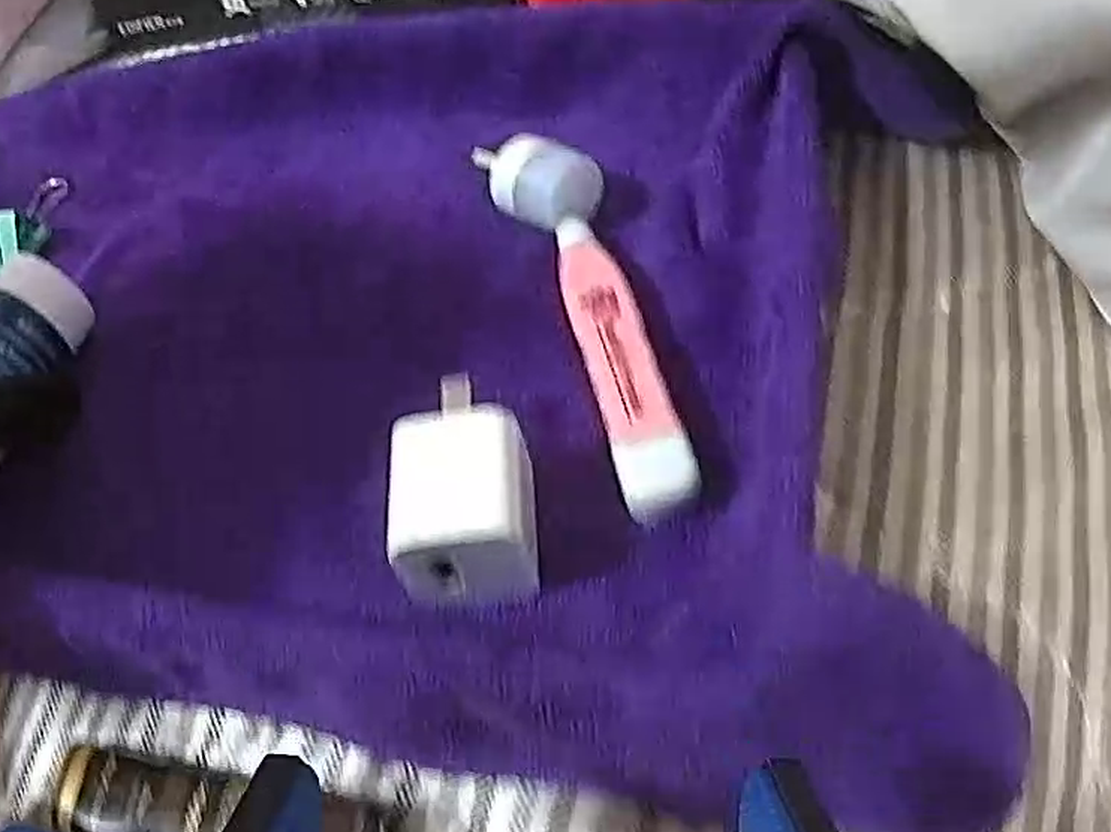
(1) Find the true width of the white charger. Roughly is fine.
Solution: Looks like 27 mm.
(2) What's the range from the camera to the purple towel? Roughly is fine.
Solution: Close to 260 mm.
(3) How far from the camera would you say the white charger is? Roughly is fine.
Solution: It's about 173 mm away.
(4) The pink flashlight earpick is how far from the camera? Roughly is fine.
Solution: The depth is 223 mm.
